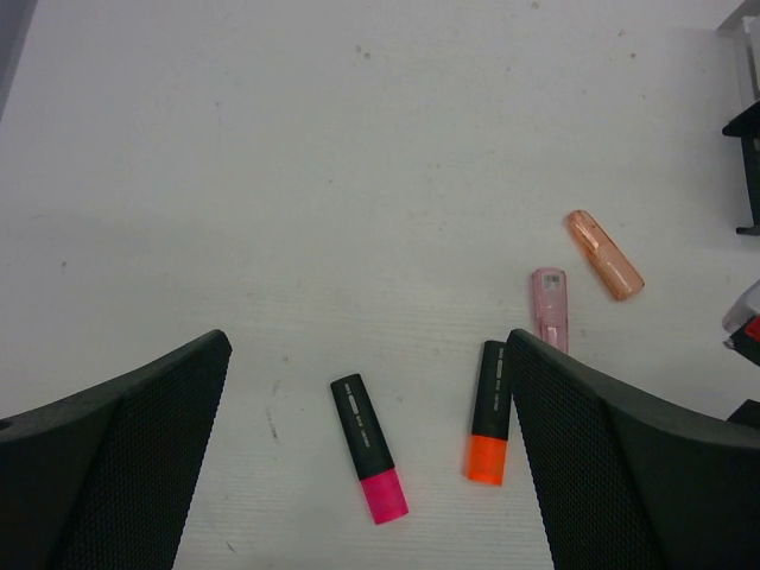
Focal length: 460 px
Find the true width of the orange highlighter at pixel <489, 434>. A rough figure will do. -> 1 inch
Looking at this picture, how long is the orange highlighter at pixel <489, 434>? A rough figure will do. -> 4 inches
